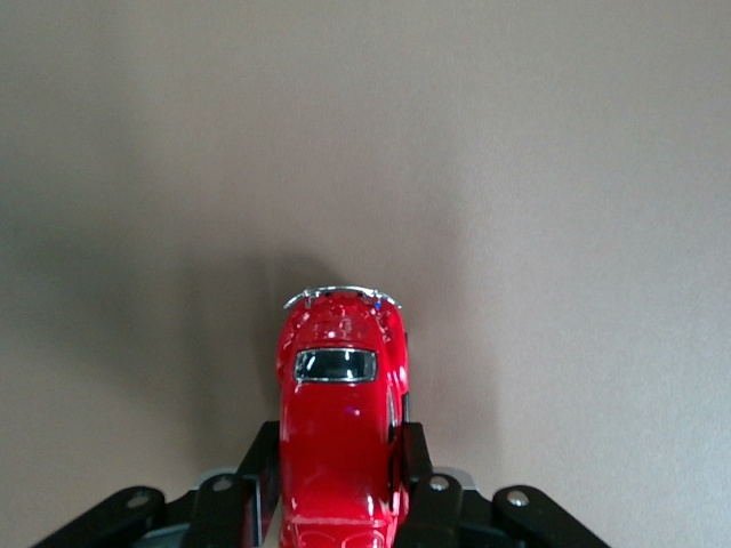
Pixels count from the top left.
Point x=683, y=94 is how far from the camera (mm)? A rough figure will do. Just the number.
Answer: 147
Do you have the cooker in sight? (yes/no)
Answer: no
